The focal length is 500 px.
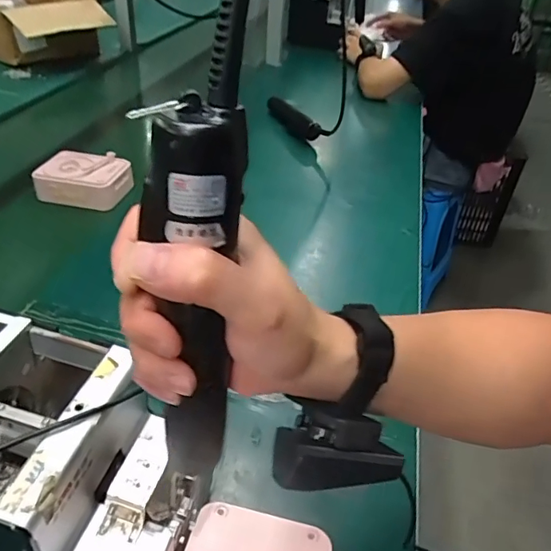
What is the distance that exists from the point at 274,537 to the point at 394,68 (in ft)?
3.680

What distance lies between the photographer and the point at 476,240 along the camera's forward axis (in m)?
2.108

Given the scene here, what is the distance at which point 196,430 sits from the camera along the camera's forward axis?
0.929 ft

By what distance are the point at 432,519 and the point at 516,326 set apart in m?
1.050

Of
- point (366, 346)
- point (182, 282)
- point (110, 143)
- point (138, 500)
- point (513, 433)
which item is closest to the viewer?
point (182, 282)

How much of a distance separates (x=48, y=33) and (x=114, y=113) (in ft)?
0.751

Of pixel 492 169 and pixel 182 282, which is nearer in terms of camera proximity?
pixel 182 282

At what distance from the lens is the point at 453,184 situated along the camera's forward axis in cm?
149.3

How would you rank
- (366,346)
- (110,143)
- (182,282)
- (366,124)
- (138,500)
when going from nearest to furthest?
(182,282) < (366,346) < (138,500) < (366,124) < (110,143)

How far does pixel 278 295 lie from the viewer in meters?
0.215

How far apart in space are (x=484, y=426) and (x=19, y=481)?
0.933 ft

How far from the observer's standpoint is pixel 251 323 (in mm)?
206

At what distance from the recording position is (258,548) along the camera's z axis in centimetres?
34.0

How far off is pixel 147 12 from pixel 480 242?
1.548 meters

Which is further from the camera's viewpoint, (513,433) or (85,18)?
(85,18)

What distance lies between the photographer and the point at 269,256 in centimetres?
23.6

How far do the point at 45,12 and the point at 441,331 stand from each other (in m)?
1.212

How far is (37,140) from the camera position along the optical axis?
118.7 centimetres

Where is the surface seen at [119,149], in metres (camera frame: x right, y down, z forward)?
(-0.424, -0.341, 1.346)

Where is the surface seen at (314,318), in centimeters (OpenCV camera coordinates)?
(1.9, 2.1, 24.5)

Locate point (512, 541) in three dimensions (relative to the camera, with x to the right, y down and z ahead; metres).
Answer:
(0.562, 0.631, 1.178)

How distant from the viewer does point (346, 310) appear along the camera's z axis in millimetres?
273

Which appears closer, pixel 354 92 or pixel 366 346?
pixel 366 346
